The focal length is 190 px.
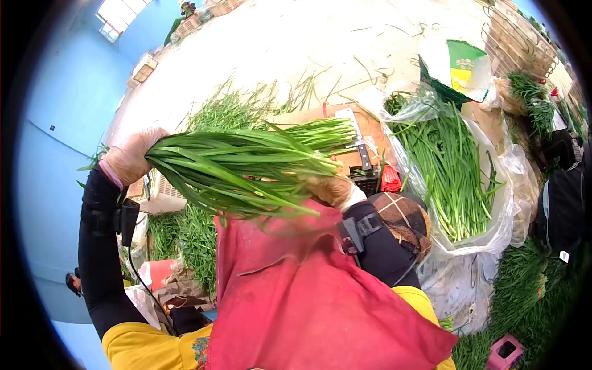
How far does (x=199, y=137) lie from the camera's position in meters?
0.249

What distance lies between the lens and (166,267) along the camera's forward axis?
2.941 feet

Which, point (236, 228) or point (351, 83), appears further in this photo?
point (351, 83)

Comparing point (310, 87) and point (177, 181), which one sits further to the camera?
point (310, 87)

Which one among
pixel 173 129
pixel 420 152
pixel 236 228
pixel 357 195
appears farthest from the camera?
pixel 173 129

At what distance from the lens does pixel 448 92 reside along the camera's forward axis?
0.482 m

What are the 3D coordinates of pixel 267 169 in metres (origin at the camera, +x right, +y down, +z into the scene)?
(-0.067, -0.026, 0.307)

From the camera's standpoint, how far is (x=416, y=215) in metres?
0.388

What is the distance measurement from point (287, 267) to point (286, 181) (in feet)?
0.506

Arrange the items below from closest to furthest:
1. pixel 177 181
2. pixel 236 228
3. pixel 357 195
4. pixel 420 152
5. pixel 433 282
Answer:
pixel 177 181
pixel 357 195
pixel 236 228
pixel 420 152
pixel 433 282

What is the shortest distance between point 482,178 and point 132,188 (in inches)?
75.62

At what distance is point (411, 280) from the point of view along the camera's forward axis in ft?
0.933

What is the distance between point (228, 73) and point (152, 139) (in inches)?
68.65

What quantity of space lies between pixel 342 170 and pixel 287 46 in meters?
1.436

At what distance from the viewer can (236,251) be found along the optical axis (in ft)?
1.432

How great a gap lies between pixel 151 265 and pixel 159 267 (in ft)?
0.187

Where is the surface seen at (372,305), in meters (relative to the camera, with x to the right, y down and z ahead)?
(0.095, 0.178, 0.227)

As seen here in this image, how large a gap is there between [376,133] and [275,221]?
1.532 feet

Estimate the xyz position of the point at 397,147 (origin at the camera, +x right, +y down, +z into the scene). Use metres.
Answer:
(0.283, -0.122, 0.550)

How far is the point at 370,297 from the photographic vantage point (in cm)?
24.9

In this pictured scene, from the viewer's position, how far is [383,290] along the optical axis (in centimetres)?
23.0

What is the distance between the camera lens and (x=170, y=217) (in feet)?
3.468
